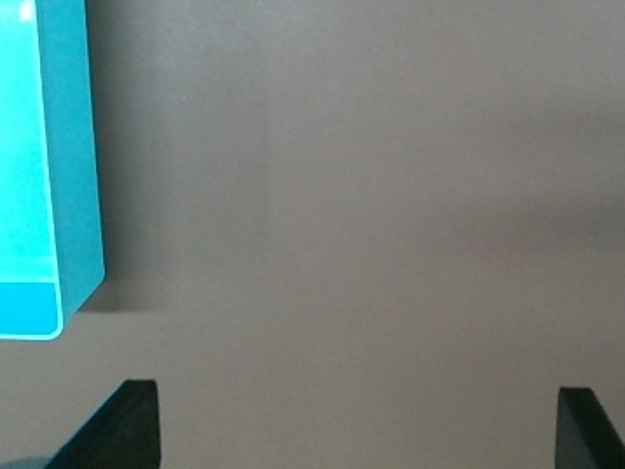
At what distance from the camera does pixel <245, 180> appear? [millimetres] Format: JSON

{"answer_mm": 617}

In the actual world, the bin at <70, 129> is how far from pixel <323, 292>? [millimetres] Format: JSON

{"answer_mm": 258}

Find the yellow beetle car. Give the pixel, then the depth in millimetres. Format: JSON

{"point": null, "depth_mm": null}

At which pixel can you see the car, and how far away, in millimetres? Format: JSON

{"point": null, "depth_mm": null}

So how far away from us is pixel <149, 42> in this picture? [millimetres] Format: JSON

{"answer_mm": 595}

